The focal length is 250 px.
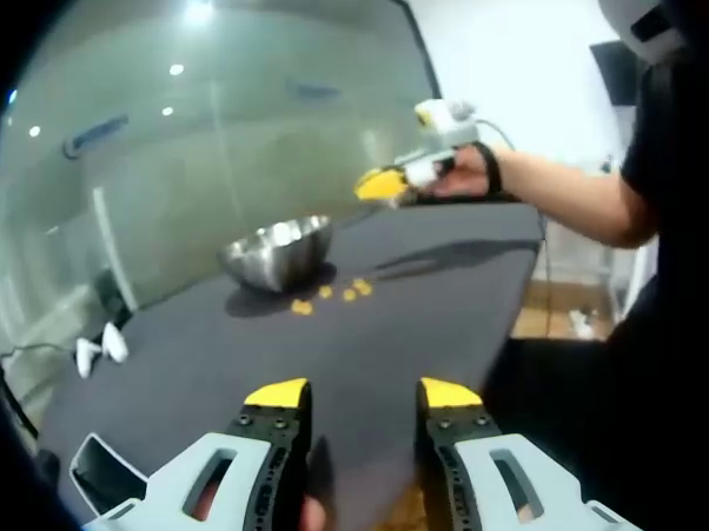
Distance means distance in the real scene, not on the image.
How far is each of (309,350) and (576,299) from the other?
1.615 meters

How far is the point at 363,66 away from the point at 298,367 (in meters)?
1.212

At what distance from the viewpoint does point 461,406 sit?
0.245ft

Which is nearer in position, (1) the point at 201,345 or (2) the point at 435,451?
(2) the point at 435,451

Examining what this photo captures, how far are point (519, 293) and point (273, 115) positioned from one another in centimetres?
83.6

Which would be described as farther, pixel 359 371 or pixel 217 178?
pixel 217 178

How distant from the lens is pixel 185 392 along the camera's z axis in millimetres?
191

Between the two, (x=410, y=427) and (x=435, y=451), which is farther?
(x=410, y=427)

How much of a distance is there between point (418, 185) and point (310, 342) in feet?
0.722

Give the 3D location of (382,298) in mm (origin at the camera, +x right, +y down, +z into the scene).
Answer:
(33, 40, 300)

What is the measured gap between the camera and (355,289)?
34.1 centimetres

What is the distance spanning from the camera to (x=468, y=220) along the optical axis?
1.713 ft

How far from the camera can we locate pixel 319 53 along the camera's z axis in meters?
0.739

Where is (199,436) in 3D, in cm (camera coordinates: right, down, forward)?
(-12.8, 13.9, 13.9)

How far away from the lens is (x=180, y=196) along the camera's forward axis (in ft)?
1.826

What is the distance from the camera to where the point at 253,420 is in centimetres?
7.2

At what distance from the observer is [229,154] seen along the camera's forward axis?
0.630 metres

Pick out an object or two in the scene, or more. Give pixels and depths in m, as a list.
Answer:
- dark table [369,330]: 0.246 m
- stainless steel bowl [279,251]: 0.311 m
- QQ candy [325,291]: 0.353 m
